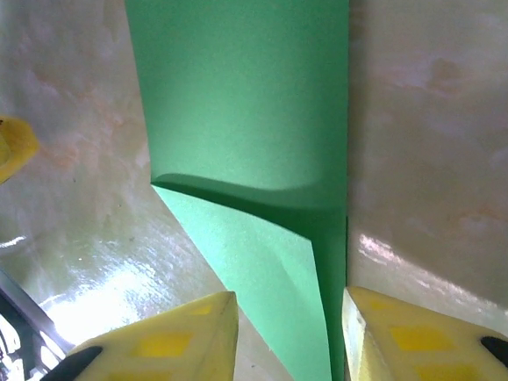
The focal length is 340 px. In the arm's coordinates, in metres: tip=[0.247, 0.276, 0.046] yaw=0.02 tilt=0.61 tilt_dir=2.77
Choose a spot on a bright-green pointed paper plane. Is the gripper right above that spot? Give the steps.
Bright-green pointed paper plane: pixel (240, 39)
Where the gripper would land: (337, 259)
Error right in the image: about -0.035 m
Error up in the image: about 0.076 m
Image right, in the arm's axes = (cos(yaw), sin(yaw)) = (cos(0.02), sin(0.02)) = (1.000, 0.020)
Image up, in the arm's axes = (-sin(yaw), cos(yaw)) = (-0.020, 1.000)
Move = error right * image right + error up * image up = -0.035 * (1.000, 0.020) + 0.076 * (-0.020, 1.000) = (-0.037, 0.075) m
Target = tip + move = (0.247, 0.276) + (-0.037, 0.075) = (0.210, 0.351) m
Distance to move = sqrt((-0.037)^2 + 0.075^2) = 0.084 m
Lined up (within 0.02 m)? 0.084 >= 0.02, so no
